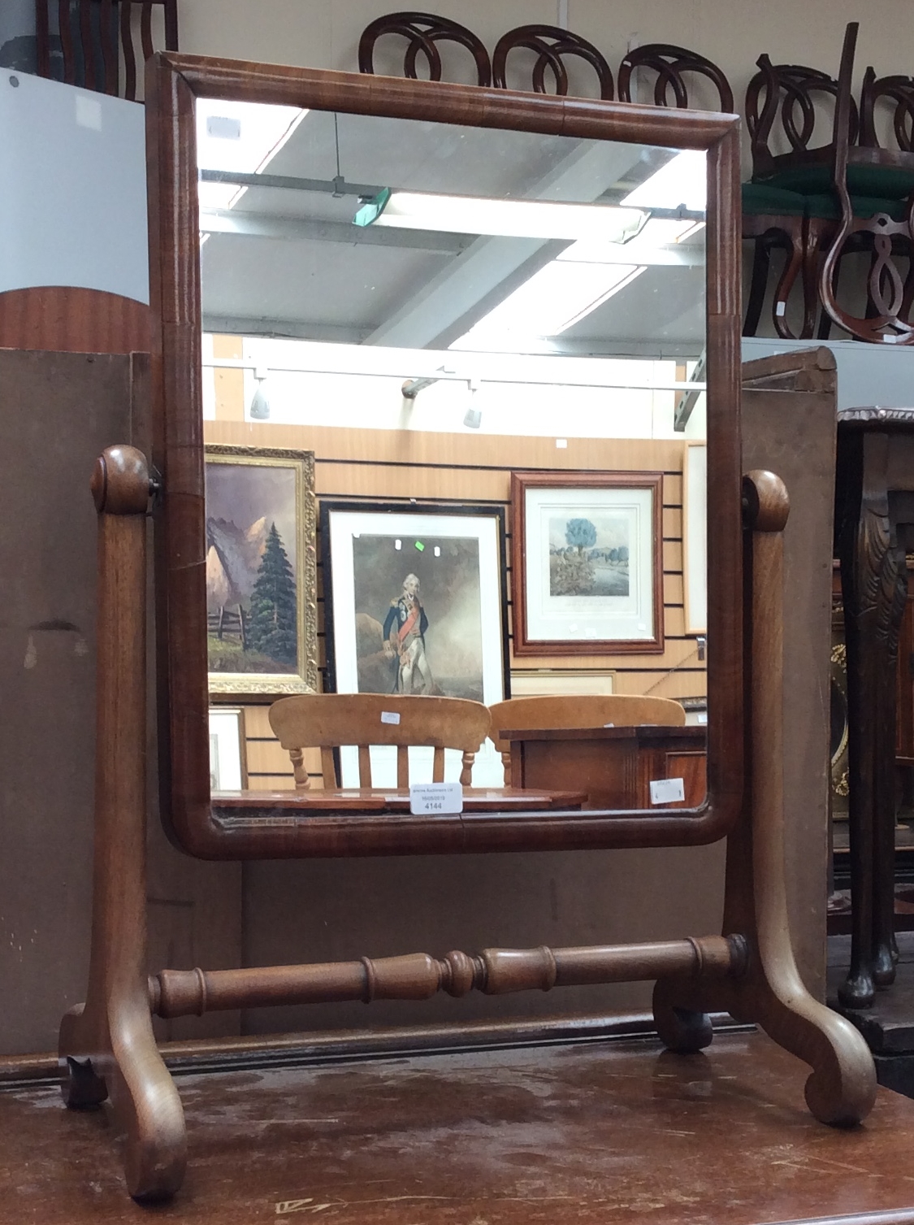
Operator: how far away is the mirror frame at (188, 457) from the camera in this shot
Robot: 1144 mm.
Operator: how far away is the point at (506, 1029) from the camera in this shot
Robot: 1318 mm.
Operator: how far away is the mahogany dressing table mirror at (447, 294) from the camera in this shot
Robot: 1316 mm.
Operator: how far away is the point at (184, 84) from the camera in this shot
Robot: 1164 mm.
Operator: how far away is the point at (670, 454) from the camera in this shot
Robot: 1271 mm.
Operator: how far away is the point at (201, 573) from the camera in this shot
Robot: 1151 mm.
